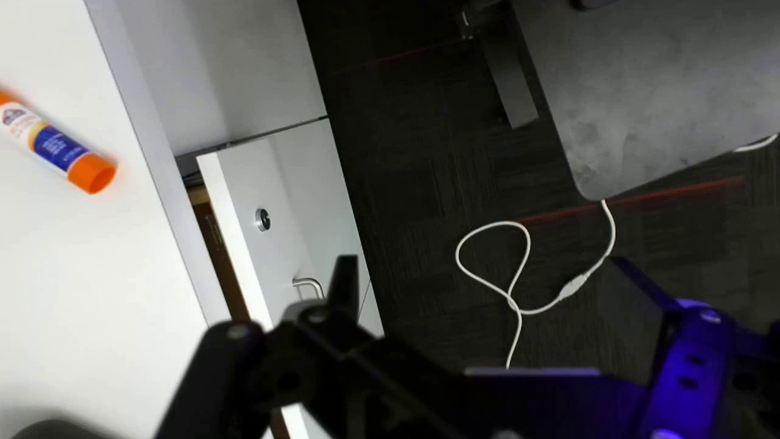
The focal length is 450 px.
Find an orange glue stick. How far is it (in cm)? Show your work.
Pixel: (74, 162)
Opposite edges: (40, 159), (59, 130)
Apparent size = √((59 - 40)² + (159 - 130)²) = 35 px
True size ≈ 2.5 cm
Depth = focal length · true size / apparent size = 450 · 2.5 / 35 = 32.1 cm
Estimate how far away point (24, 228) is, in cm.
37.4
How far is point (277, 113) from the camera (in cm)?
77.3
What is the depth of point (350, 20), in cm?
117.5
